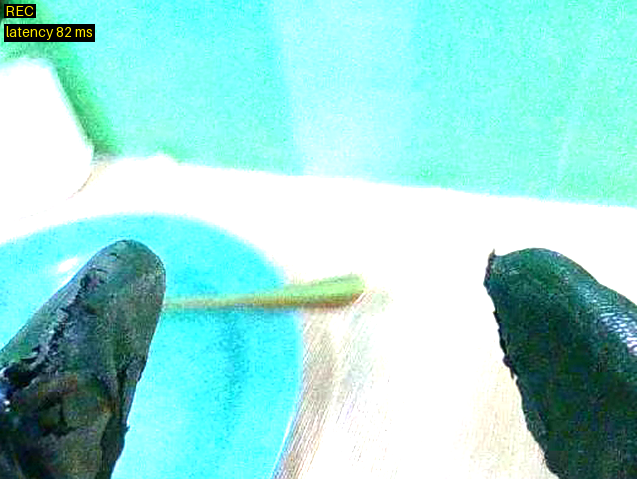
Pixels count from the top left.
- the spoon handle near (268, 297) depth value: 22.0 centimeters
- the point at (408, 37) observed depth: 24.4 centimeters
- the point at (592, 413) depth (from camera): 7.0 centimeters
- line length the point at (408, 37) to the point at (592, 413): 21.2 centimeters
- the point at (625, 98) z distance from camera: 22.7 centimeters
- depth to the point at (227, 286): 23.1 centimeters
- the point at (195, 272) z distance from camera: 23.8 centimeters
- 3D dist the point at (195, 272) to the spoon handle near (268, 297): 4.3 centimeters
